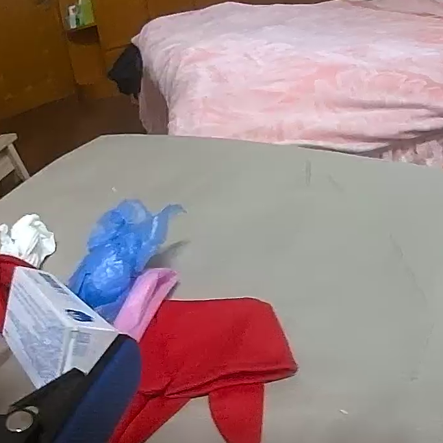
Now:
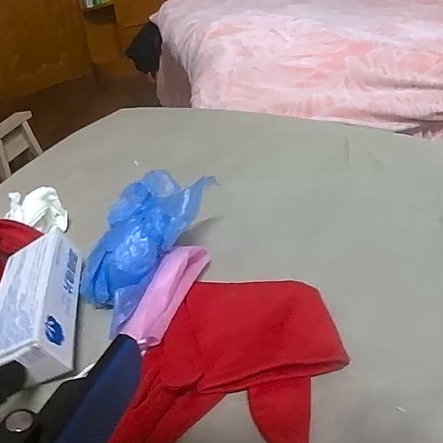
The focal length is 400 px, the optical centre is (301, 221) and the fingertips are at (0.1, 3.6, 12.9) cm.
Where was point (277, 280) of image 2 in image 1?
[235, 297]
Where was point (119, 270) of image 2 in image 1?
[98, 289]
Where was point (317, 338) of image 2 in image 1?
[269, 349]
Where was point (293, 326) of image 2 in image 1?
[248, 338]
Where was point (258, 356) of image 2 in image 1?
[217, 364]
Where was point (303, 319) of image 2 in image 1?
[257, 332]
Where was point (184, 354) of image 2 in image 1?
[154, 364]
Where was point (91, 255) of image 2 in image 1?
[73, 276]
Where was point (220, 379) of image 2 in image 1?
[185, 385]
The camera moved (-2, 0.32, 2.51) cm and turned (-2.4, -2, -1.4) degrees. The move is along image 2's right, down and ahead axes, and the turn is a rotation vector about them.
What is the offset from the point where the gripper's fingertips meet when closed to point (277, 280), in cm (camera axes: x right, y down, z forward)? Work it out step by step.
In image 1: (235, 297)
Lens distortion: small
With the camera's turn undone = (235, 297) rotated by (2.4, 2, 1.4) degrees = (248, 278)
Shift in x = 248 − 277 = -29 px
Pixels from centre = 248 − 301 = -53 px
Depth = (focal length × move right − pixels from centre × move ahead) / shift = (400 × (-2) − (-53) × 2.51) / (-29) = (-800 − (-133.03)) / (-29) = -666.97 / (-29) = 23.0 cm
Right of the camera = (x − centre x) × depth / focal length = (277 − 301) × 23.0 / 400 = -1.4 cm
Down from the camera = (y − centre y) × depth / focal length = (280 − 221) × 23.0 / 400 = 3.4 cm
Offset = (right, down, depth) − fingertips = (-1.4, 3.4, 23.0) − (0.1, 3.6, 12.9) = (-1.5, -0.2, 10.1) cm
Is that point where the fingertips would close? no
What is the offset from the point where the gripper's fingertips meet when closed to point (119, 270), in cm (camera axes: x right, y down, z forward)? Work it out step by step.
In image 1: (98, 289)
Lens distortion: too large to triangulate
Depth ≈ 21.9 cm
Right of the camera ≈ -10.8 cm
Down from the camera ≈ 2.9 cm
Offset = (right, down, depth) − fingertips = (-10.8, 2.9, 21.9) − (0.1, 3.6, 12.9) = (-10.9, -0.7, 9.0) cm
Is that point where the fingertips would close? no
